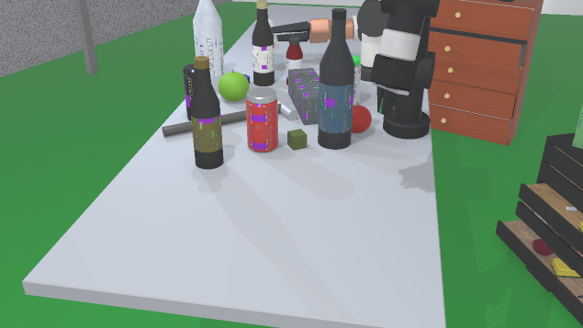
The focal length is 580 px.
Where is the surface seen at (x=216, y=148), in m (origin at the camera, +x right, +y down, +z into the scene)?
(-0.155, -0.033, 1.189)

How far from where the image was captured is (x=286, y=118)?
4.703 ft

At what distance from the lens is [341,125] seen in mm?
1256

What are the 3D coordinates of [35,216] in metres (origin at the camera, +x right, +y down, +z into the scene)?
(-1.099, 0.224, 2.472)

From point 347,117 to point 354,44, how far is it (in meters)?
0.783

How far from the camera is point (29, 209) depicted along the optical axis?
2.516 m

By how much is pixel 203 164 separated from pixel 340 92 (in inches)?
12.79

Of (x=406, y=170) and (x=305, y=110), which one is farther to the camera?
(x=305, y=110)

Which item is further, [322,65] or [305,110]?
[305,110]

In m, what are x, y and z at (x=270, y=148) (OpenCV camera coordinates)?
(-0.046, -0.035, 1.265)

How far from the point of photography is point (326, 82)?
1.215 meters

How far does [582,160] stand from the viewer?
6.622ft

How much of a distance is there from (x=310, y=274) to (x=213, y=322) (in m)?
1.107

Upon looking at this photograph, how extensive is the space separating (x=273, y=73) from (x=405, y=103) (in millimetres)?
457

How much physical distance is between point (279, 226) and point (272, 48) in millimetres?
708

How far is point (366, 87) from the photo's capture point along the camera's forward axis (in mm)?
1614

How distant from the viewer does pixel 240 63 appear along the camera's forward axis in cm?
179.5

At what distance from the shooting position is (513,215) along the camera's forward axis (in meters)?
2.473

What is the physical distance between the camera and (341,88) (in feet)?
3.984

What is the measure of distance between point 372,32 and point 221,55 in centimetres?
42.1
